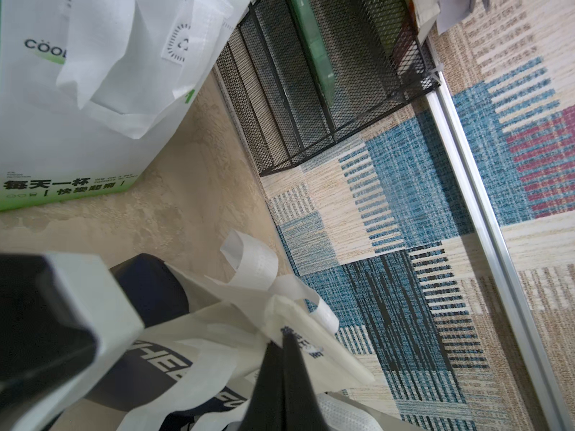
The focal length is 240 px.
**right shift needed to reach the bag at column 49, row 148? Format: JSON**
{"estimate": false}

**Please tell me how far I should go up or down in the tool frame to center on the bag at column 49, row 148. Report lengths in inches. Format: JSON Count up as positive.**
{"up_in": 1.8}

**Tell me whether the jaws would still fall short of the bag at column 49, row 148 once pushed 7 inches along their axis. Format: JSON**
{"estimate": false}

